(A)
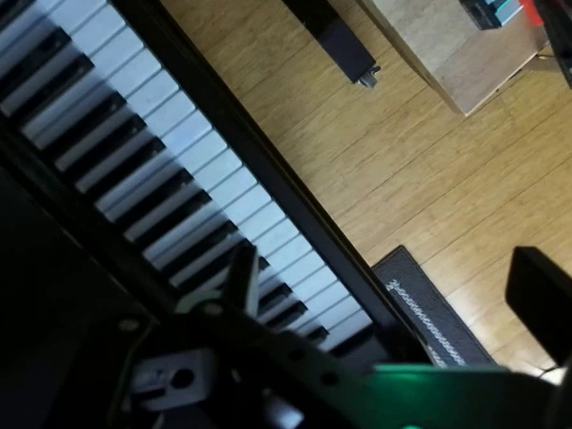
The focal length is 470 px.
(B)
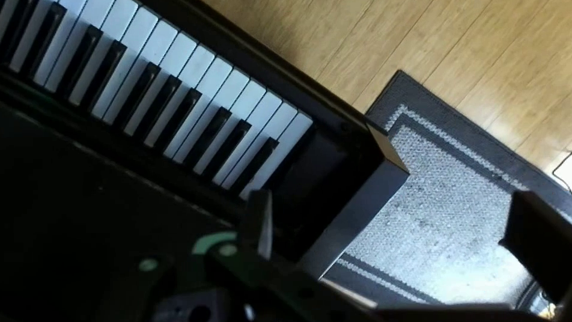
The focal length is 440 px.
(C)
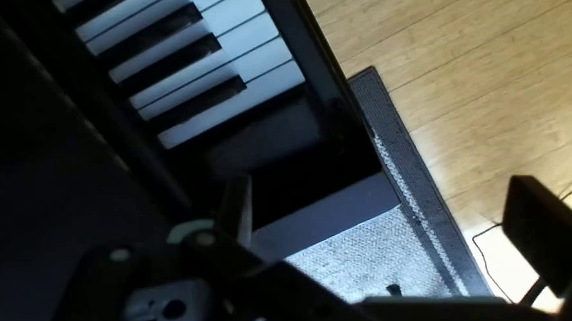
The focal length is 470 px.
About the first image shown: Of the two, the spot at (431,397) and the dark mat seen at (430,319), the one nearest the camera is the spot at (431,397).
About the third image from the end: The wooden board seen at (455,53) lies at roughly 46 cm from the camera.
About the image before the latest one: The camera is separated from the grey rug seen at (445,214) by 149 cm.
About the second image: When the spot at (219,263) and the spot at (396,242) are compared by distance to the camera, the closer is the spot at (219,263).
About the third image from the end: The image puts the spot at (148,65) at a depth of 44 cm.
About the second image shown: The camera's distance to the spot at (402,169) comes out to 51 cm.
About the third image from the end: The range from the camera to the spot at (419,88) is 122 cm.
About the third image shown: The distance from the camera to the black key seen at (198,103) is 42 cm.
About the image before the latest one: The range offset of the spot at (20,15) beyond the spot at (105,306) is 39 cm.
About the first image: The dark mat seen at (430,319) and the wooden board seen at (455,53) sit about 113 cm from each other.
